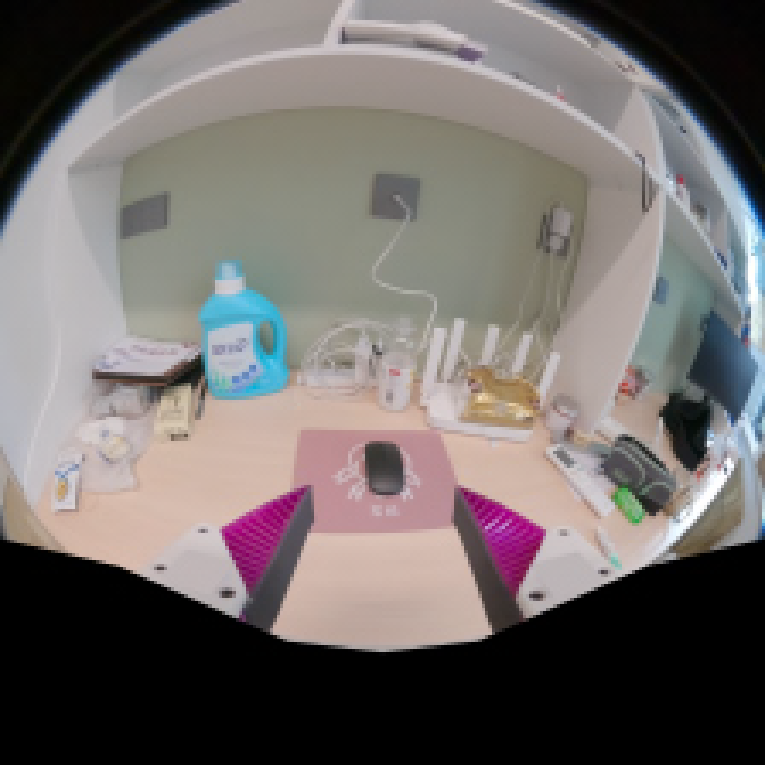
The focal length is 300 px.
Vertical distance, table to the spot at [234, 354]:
4.2 inches
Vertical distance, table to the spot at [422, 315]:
6.3 inches
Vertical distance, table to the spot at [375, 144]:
20.5 inches
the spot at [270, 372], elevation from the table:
2.0 inches
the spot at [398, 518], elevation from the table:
0.0 inches
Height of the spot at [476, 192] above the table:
17.7 inches
